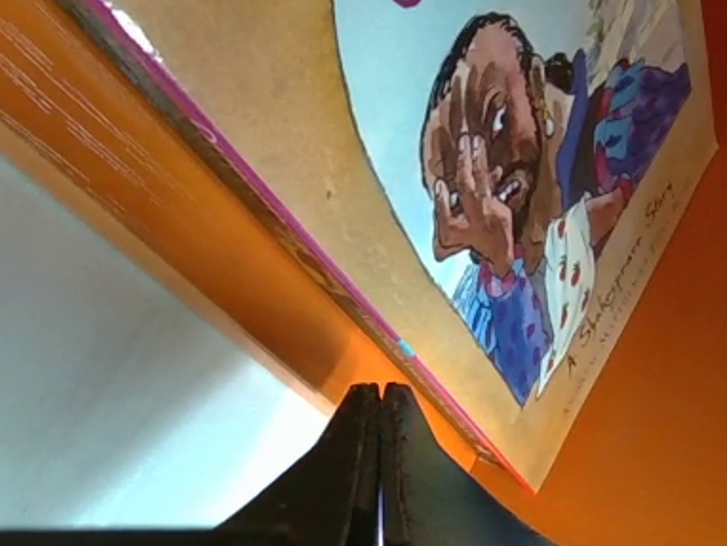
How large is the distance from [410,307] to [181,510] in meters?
0.064

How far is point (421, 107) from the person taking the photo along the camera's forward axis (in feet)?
0.405

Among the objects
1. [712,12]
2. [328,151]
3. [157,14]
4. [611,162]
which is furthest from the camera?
[712,12]

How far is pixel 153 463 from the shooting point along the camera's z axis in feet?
0.467

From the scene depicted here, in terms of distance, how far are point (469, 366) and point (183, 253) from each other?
0.068m

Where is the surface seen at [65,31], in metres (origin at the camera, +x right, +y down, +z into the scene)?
(-0.039, -0.031, 0.098)

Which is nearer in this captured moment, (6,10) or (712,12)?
(6,10)

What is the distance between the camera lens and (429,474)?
0.096m

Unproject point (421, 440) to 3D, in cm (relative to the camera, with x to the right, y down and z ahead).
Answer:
(0.9, 2.5, 11.0)

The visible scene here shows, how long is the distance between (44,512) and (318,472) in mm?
58

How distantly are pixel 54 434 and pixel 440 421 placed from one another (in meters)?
0.098

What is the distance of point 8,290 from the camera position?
11.3 cm

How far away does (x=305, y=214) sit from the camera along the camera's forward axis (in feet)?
0.362

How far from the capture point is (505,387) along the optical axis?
17.5cm

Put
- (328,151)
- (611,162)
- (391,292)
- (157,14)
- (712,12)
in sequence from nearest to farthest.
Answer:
(157,14) < (328,151) < (391,292) < (611,162) < (712,12)

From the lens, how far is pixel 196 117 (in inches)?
3.67

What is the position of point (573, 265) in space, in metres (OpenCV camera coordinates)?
(0.053, -0.002, 0.187)

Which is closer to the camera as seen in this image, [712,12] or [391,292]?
[391,292]

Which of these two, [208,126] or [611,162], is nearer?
[208,126]

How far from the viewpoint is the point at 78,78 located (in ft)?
0.333

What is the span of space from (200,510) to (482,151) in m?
0.094

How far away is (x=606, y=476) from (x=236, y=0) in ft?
0.549

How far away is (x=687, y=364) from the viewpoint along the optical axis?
0.211m
